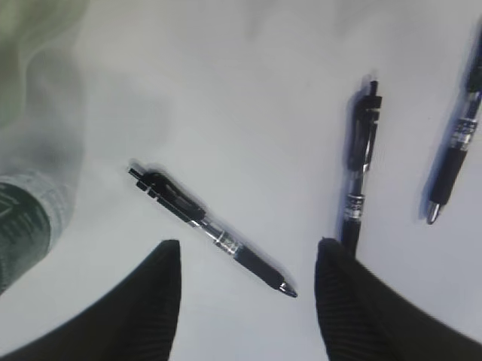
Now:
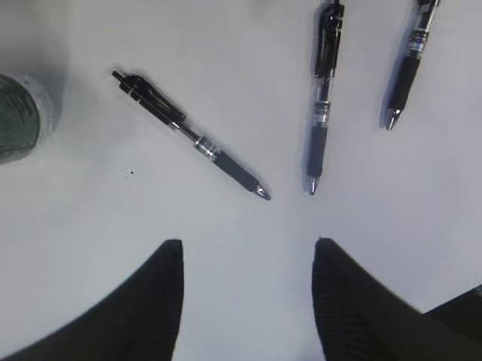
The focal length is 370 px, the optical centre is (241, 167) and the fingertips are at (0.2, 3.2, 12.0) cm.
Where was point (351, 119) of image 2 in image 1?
[386, 212]
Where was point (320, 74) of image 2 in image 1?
[353, 167]
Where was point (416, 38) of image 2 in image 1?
[462, 129]
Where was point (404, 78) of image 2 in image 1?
[448, 170]
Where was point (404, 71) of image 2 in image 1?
[447, 162]
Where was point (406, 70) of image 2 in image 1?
[450, 161]
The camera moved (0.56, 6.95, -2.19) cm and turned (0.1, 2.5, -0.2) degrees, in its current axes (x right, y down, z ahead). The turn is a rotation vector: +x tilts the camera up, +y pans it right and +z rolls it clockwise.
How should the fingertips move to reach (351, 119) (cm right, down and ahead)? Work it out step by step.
Match in image 1: (386, 212)
Lens distortion: small
Corrected for the turn = (386, 212) rotated by (-0.1, -2.5, 0.2) degrees = (368, 212)
Parallax in y = 212 - 119 = 93 px
Pixels from centre = 212 - 167 = 45 px
Depth = (focal length · move down - pixels from centre · move ahead) / parallax = (370 · 6.95 - 45 · (-2.19)) / 93 = (2571.5 - (-98.55)) / 93 = 2670.05 / 93 = 28.7 cm
Right of the camera = (x - centre x) · depth / focal length = (351 - 241) · 28.7 / 370 = 8.5 cm
Down from the camera = (y - centre y) · depth / focal length = (119 - 167) · 28.7 / 370 = -3.7 cm
From the fingertips = (right, down, depth) - fingertips = (8.5, -3.7, 28.7) - (0.2, 3.2, 12.0) = (8.3, -6.9, 16.7) cm
Between the fingers? no
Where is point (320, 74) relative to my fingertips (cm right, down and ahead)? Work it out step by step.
Match in image 1: (353, 167)
Lens distortion: small
Corrected for the turn = (353, 167) rotated by (-0.1, -2.5, 0.2) degrees = (336, 168)
Parallax in y = 168 - 74 = 94 px
Pixels from centre = 168 - 167 = 1 px
Depth = (focal length · move down - pixels from centre · move ahead) / parallax = (370 · 6.95 - 1 · (-2.19)) / 94 = (2571.5 - (-2.19)) / 94 = 2573.69 / 94 = 27.4 cm
Right of the camera = (x - centre x) · depth / focal length = (320 - 241) · 27.4 / 370 = 5.9 cm
Down from the camera = (y - centre y) · depth / focal length = (74 - 167) · 27.4 / 370 = -6.9 cm
From the fingertips = (right, down, depth) - fingertips = (5.9, -6.9, 27.4) - (0.2, 3.2, 12.0) = (5.7, -10.1, 15.4) cm
Between the fingers? no
